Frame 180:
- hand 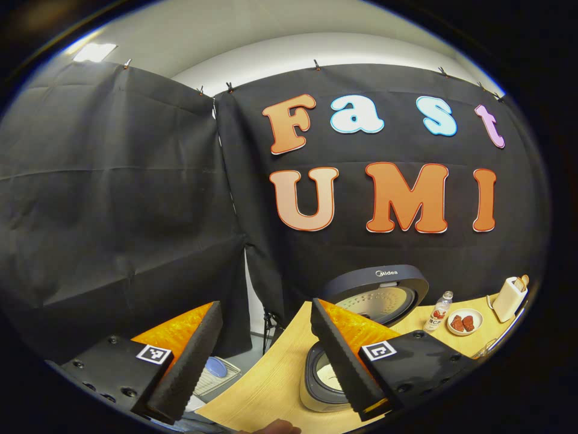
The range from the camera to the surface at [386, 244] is seven hundred twenty-four millimetres.
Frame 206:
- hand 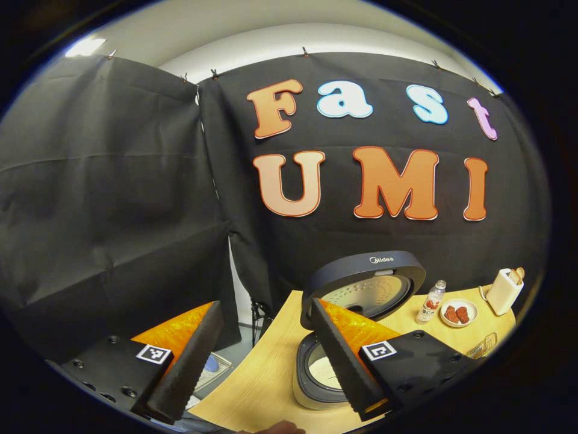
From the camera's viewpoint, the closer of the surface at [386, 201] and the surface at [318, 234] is the surface at [386, 201].
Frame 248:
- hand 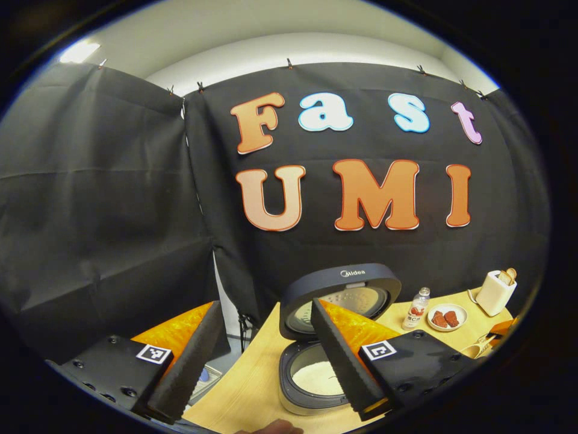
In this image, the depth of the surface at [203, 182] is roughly nine hundred thirty millimetres.
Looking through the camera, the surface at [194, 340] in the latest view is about seventy-seven millimetres away.
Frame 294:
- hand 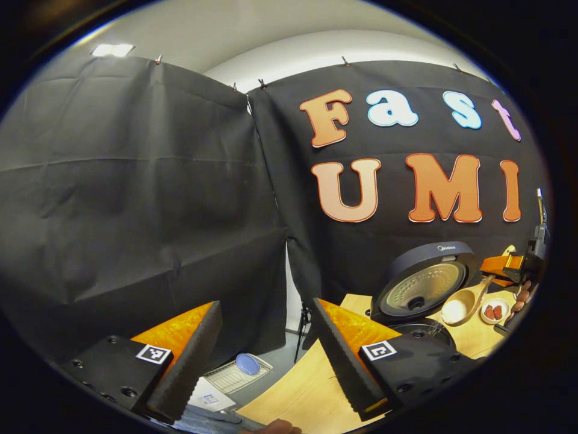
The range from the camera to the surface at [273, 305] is one thousand seventeen millimetres.
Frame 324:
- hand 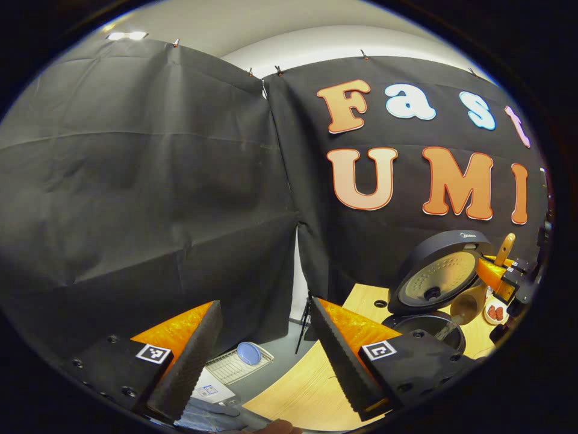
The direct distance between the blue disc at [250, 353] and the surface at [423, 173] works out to one thousand four hundred forty-two millimetres.
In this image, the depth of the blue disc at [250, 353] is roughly nine hundred fourteen millimetres.
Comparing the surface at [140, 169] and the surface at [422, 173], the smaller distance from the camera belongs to the surface at [140, 169].
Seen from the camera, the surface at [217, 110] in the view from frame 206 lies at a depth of eight hundred fifty-one millimetres.
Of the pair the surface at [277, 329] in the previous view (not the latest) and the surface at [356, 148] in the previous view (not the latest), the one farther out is the surface at [277, 329] in the previous view (not the latest).
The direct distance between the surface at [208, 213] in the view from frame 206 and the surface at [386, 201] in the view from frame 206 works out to eight hundred nine millimetres.
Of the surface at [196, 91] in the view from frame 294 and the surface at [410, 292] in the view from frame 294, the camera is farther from the surface at [196, 91] in the view from frame 294.
